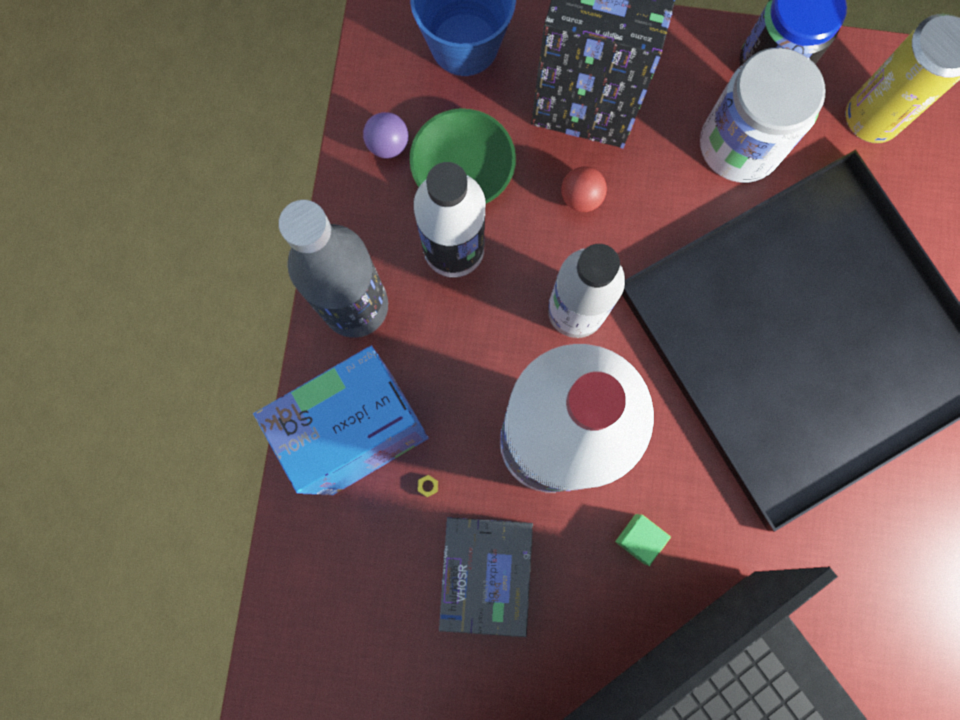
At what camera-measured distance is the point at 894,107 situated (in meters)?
0.735

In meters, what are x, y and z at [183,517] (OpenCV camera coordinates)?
(-0.525, 0.279, 1.540)

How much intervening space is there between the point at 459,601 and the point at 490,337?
0.747ft

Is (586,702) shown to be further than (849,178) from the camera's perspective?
No

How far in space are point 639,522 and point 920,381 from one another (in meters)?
0.284

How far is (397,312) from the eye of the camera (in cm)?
77.7

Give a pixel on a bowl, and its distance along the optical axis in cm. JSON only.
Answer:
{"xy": [466, 148], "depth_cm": 79.8}

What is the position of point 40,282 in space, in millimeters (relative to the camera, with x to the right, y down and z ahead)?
(-814, -144, 1610)

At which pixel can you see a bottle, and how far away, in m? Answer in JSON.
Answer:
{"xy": [586, 290], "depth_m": 0.647}

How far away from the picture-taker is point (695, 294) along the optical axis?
776mm

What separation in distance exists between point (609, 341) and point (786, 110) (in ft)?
0.778

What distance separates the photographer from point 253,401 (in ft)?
5.164

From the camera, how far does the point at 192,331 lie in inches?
62.79

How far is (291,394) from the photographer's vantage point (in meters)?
0.613

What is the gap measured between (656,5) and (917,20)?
4.396 feet

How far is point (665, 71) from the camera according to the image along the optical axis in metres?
0.814

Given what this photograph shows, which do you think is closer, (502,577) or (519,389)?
(519,389)

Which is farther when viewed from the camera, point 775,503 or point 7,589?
point 7,589

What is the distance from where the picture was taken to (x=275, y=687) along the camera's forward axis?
2.379 feet
